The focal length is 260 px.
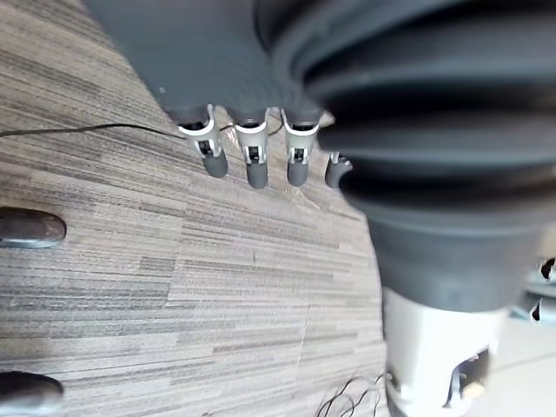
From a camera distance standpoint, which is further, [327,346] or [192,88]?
[327,346]

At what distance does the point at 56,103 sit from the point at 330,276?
0.834 meters

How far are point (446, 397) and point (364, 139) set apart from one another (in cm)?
15.8

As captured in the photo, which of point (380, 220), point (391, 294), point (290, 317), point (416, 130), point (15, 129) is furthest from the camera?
point (290, 317)

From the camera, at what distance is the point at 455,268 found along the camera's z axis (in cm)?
9.4

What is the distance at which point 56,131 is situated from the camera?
47.9cm

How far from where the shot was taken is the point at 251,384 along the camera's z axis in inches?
30.56

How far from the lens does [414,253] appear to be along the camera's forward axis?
96 mm

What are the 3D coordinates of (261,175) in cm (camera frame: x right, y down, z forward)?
(-1.7, -3.1, 19.3)

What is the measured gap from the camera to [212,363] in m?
0.697

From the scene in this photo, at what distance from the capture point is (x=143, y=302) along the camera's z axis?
58.7 cm

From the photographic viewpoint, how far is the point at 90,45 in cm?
49.4

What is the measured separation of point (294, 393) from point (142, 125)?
900 mm

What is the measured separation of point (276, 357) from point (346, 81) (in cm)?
88.9

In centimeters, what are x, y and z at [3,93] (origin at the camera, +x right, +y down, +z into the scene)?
(-47.0, -20.7, 43.4)

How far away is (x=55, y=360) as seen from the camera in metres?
0.507

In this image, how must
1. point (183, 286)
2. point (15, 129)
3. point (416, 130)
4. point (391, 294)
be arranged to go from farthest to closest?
1. point (183, 286)
2. point (15, 129)
3. point (391, 294)
4. point (416, 130)

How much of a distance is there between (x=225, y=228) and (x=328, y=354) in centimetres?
61.9

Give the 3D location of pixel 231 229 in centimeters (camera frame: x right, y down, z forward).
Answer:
(-14.2, 3.3, 69.2)

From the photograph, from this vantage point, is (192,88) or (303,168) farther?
(303,168)

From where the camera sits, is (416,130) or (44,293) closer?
(416,130)

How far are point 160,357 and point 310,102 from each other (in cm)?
71.3

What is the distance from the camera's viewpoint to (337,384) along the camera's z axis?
99.4 centimetres
